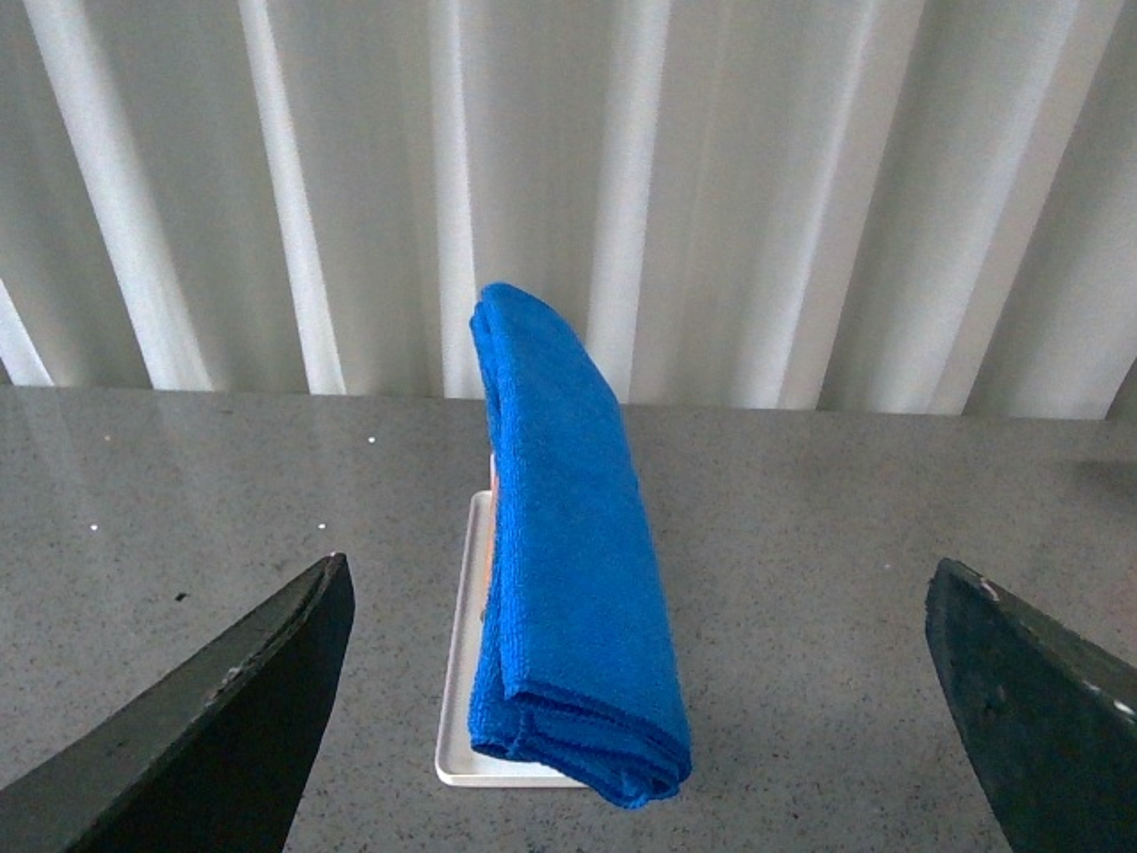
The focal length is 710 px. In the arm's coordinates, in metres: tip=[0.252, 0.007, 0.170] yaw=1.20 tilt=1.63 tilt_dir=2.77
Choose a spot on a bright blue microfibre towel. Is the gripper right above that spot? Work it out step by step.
Bright blue microfibre towel: pixel (578, 693)
Spot straight below the gripper: below the picture
Error right in the picture ≈ -0.001 m
Error up in the picture ≈ 0.113 m
Picture right, in the arm's axes = (cos(yaw), sin(yaw)) = (cos(1.20), sin(1.20)) = (0.362, 0.932)
Picture up, in the arm's axes = (-sin(yaw), cos(yaw)) = (-0.932, 0.362)
Move = error right × picture right + error up × picture up = -0.001 × (0.362, 0.932) + 0.113 × (-0.932, 0.362) = (-0.106, 0.040) m
Target = tip + move = (0.252, 0.007) + (-0.106, 0.040) = (0.146, 0.047) m
Length of the move = √((-0.106)² + 0.040²) = 0.113 m
Lined up (within 0.02 m)? 0.113 ≥ 0.02, so no
